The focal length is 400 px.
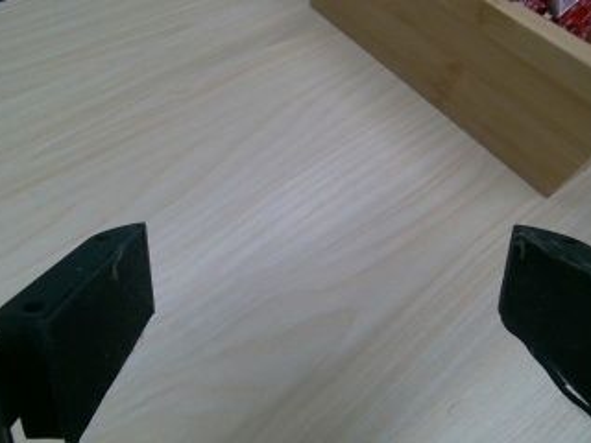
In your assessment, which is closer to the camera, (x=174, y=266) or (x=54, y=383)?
(x=54, y=383)

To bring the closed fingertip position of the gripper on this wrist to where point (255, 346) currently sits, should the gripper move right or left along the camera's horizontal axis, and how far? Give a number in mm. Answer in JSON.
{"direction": "left", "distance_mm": 26}

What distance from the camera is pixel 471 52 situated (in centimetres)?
22.4

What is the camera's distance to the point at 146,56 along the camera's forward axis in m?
0.29

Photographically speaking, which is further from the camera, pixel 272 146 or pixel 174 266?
pixel 272 146

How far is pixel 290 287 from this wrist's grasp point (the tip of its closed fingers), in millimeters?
91

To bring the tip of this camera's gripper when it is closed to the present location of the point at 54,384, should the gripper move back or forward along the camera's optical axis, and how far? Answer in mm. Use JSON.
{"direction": "back", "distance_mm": 53}

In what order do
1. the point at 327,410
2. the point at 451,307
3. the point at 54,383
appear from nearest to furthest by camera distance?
the point at 54,383, the point at 327,410, the point at 451,307

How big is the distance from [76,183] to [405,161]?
0.19 metres

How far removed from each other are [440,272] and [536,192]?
8.2cm

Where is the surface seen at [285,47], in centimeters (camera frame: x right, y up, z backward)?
(-0.8, 12.9, -29.6)

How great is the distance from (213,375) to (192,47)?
23.2 centimetres

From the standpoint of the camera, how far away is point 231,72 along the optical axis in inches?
11.06

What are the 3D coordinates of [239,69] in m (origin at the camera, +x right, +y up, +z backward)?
(-0.040, 0.108, -0.282)

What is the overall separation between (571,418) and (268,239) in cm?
15.9

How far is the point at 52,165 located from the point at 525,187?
28.0 cm

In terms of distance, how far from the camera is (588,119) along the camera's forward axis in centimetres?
19.1

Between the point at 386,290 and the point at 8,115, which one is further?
the point at 8,115

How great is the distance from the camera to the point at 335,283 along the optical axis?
7.96 inches

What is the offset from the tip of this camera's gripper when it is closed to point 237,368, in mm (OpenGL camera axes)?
(-34, -59, -67)

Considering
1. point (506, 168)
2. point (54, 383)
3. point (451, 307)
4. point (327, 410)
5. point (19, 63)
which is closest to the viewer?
point (54, 383)

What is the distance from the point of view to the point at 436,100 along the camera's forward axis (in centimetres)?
26.3

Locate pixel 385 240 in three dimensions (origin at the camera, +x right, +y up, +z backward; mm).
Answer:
(48, -10, -215)

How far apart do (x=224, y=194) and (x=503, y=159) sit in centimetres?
16.8

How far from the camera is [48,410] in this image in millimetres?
62

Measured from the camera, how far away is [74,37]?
0.30 m

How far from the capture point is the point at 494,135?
240mm
